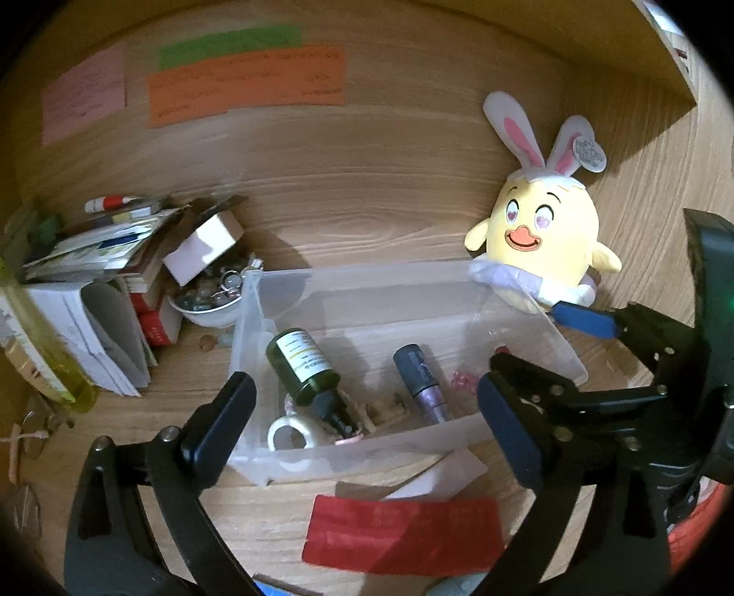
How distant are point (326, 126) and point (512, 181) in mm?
226

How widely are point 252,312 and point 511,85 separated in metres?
0.399

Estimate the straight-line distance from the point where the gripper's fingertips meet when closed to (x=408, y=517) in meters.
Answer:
0.111

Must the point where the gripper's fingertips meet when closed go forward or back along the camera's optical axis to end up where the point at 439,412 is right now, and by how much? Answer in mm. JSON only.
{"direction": "forward", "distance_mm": 73}

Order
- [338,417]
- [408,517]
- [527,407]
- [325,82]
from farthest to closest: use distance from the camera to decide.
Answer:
[325,82]
[338,417]
[408,517]
[527,407]

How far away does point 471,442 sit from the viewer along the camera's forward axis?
196 mm

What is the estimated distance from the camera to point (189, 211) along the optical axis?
8.28 inches

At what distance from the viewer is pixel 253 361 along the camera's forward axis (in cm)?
19.7

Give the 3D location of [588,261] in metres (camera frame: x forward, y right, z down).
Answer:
(0.247, 0.253, -0.041)

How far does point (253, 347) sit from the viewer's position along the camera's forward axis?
20.2 cm

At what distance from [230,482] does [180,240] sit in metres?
0.204

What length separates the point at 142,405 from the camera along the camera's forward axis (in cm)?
19.2

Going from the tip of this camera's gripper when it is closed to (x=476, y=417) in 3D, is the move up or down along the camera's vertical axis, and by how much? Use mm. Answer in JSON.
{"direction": "down", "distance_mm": 37}

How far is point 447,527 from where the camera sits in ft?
0.422

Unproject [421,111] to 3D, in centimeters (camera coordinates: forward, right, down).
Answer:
(26.2, 6.1, -20.8)

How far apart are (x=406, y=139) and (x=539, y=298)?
22.7 centimetres

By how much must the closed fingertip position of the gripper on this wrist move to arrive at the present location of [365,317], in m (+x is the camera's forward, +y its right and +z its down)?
(0.162, -0.001, -0.014)

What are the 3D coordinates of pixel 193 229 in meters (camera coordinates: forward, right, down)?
(0.216, -0.157, -0.060)

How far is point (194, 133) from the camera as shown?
0.695 feet

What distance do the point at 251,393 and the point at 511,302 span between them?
26.0 centimetres

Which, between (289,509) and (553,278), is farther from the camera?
(553,278)

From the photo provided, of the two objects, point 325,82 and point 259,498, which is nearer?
point 259,498

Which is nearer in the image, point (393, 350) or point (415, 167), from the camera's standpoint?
point (393, 350)

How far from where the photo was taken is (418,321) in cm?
30.9

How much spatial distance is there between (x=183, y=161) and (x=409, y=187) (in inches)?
10.42

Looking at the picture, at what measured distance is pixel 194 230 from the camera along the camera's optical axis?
0.216m

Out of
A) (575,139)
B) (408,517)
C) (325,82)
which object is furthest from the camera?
(575,139)
